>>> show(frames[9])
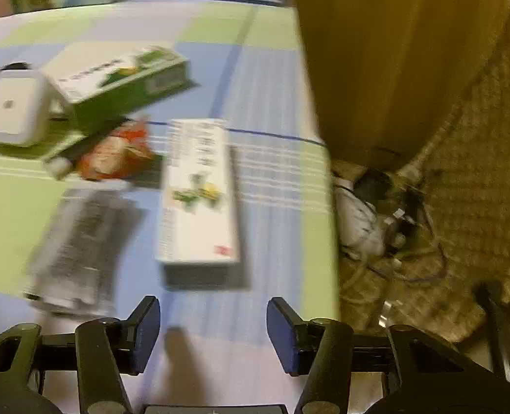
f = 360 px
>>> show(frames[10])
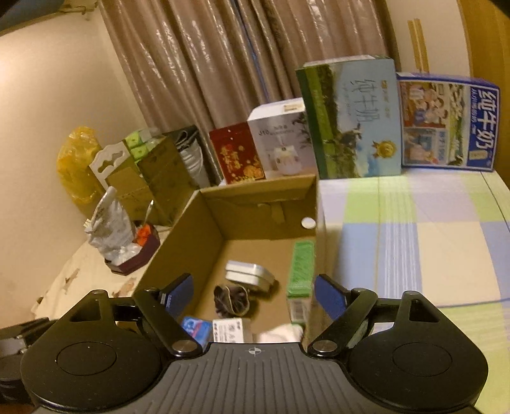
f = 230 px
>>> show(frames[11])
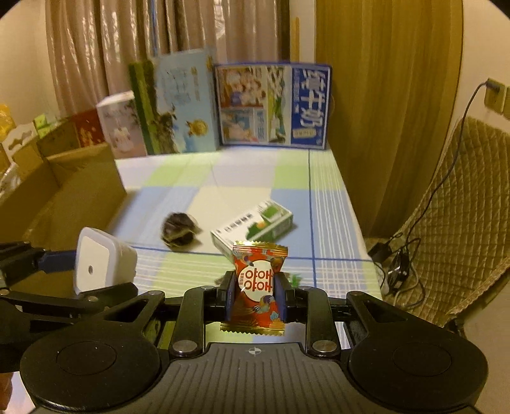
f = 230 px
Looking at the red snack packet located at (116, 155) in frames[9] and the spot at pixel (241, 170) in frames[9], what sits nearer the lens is the red snack packet located at (116, 155) in frames[9].
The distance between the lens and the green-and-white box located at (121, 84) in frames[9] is 28.0 cm.
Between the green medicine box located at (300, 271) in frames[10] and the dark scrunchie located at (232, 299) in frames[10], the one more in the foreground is the green medicine box.
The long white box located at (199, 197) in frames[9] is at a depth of 20.7 cm.
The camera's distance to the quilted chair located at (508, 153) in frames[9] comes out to 51.5 cm.
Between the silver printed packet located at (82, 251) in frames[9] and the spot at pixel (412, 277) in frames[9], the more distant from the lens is the spot at pixel (412, 277) in frames[9].
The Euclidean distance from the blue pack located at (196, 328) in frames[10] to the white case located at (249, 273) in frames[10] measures 11.2 cm.
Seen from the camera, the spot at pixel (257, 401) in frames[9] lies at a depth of 15.7 cm.
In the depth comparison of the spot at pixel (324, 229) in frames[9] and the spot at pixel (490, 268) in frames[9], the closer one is the spot at pixel (324, 229) in frames[9].
